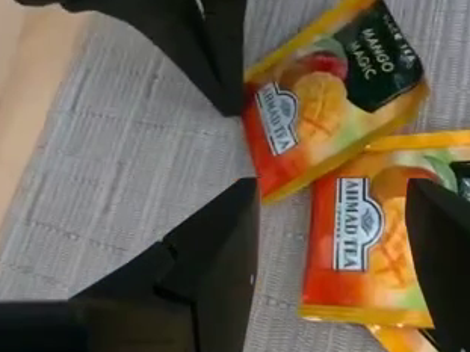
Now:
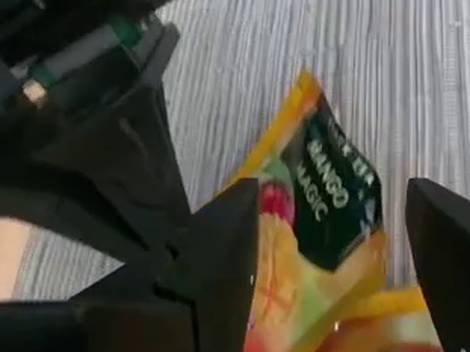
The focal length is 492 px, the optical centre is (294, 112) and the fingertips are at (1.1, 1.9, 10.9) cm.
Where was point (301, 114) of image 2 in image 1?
[358, 8]
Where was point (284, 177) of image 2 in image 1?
[337, 50]
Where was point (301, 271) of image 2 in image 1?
[345, 109]
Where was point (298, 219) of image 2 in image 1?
[349, 77]
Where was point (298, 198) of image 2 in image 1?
[351, 64]
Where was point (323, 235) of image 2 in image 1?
[368, 89]
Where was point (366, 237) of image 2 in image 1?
[402, 94]
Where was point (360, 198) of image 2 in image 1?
[404, 67]
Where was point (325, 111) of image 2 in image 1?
[382, 8]
